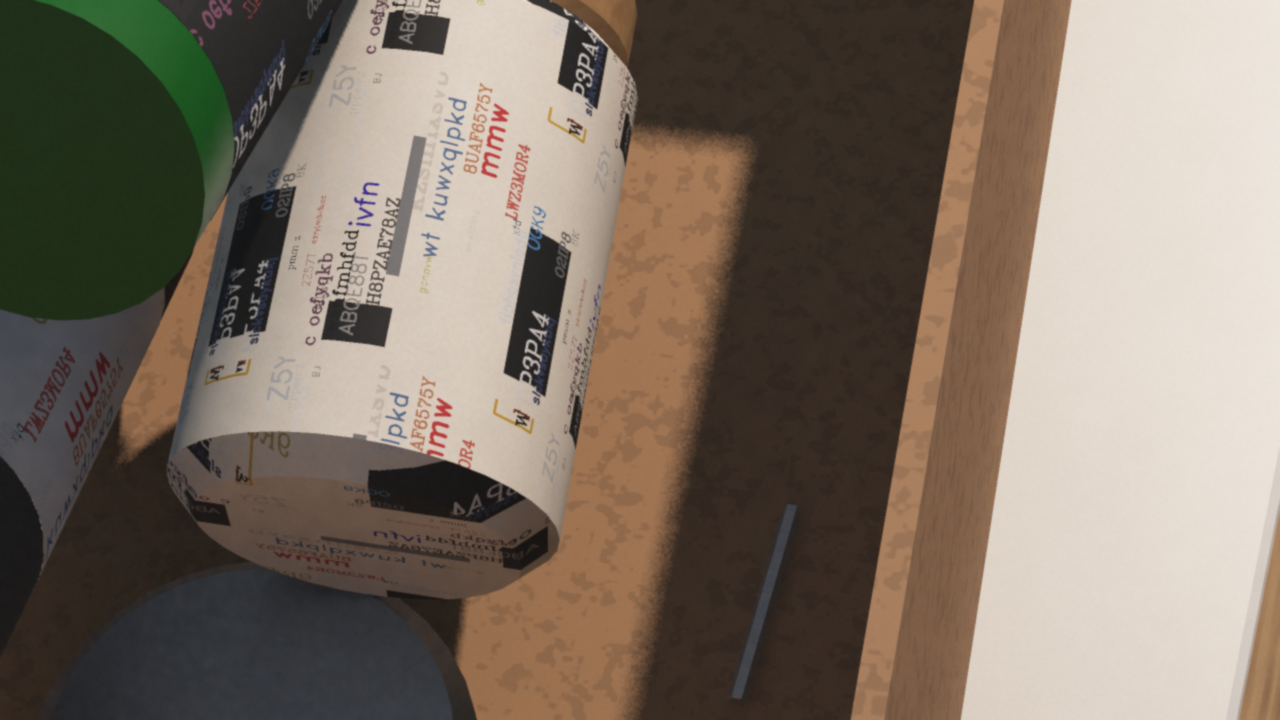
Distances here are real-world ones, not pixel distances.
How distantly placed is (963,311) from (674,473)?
16.8cm

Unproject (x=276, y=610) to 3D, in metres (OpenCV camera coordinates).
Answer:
(-0.069, 0.048, 0.693)

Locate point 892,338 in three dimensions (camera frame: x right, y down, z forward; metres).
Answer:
(0.052, -0.004, 0.759)

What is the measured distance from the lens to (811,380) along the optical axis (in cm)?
75.5

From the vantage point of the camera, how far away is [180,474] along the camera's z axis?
658mm

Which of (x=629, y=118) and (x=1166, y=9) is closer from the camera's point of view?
(x=629, y=118)

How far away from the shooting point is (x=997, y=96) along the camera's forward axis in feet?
1.988

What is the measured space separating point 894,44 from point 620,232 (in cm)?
7.7

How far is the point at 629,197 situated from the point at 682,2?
5.4 cm

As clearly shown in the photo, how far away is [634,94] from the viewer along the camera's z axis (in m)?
0.695

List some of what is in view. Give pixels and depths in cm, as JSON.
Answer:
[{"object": "jar", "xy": [412, 298], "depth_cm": 64.4}]

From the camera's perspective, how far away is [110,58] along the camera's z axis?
56.0 cm

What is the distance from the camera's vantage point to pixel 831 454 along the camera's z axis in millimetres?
745

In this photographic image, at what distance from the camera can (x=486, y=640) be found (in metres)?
0.727

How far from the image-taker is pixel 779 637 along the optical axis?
723 mm

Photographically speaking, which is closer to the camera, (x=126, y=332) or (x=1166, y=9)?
(x=126, y=332)

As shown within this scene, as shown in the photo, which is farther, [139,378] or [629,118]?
[139,378]

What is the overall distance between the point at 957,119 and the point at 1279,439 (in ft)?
0.616
